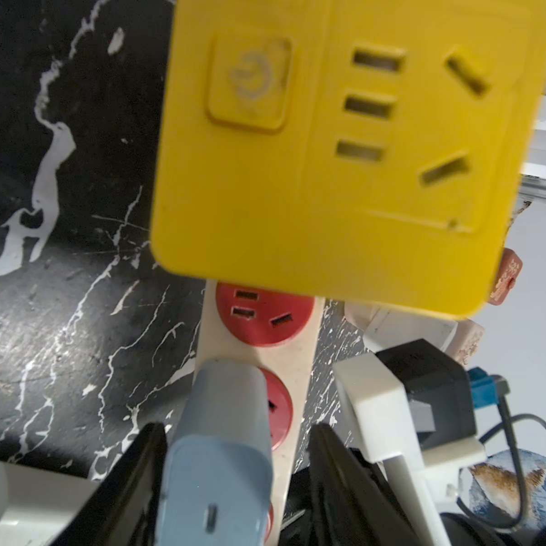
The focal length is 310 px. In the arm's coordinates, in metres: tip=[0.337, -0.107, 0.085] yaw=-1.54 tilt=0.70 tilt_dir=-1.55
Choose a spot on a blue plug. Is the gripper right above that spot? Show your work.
Blue plug: pixel (215, 472)
Going straight down, the gripper lands at: (136, 320)
Gap right in the image ≈ -0.016 m (measured parallel to the ground, though from here the point appears right of the landing spot)
Gap up in the image ≈ 0.017 m (measured parallel to the ground, though from here the point appears below the landing spot)
Image right, in the arm's axes = (cos(yaw), sin(yaw)) = (cos(-1.54), sin(-1.54)) = (0.031, -1.000)
Image up, in the arm's axes = (-sin(yaw), cos(yaw)) = (1.000, 0.031)
Move = gap right × image right + gap up × image up = -0.016 × (0.031, -1.000) + 0.017 × (1.000, 0.031) = (0.017, 0.017) m
Goal = tip + move = (0.337, -0.107) + (0.017, 0.017) = (0.354, -0.090) m
Length of the move = √(0.017² + 0.017²) = 0.024 m
Lined up (within 0.02 m)? 0.024 ≥ 0.02, so no
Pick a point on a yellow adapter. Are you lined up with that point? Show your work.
Yellow adapter: pixel (332, 142)
Going straight down, the gripper lands at: (136, 320)
Gap right in the image ≈ 0.008 m
Gap up in the image ≈ 0.083 m
Image right, in the arm's axes = (cos(yaw), sin(yaw)) = (cos(-1.54), sin(-1.54)) = (0.031, -1.000)
Image up, in the arm's axes = (-sin(yaw), cos(yaw)) = (1.000, 0.031)
Move = gap right × image right + gap up × image up = 0.008 × (0.031, -1.000) + 0.083 × (1.000, 0.031) = (0.083, -0.005) m
Goal = tip + move = (0.337, -0.107) + (0.083, -0.005) = (0.420, -0.112) m
Length of the move = √(0.083² + (-0.005)²) = 0.083 m
Lined up (within 0.02 m)? 0.083 ≥ 0.02, so no
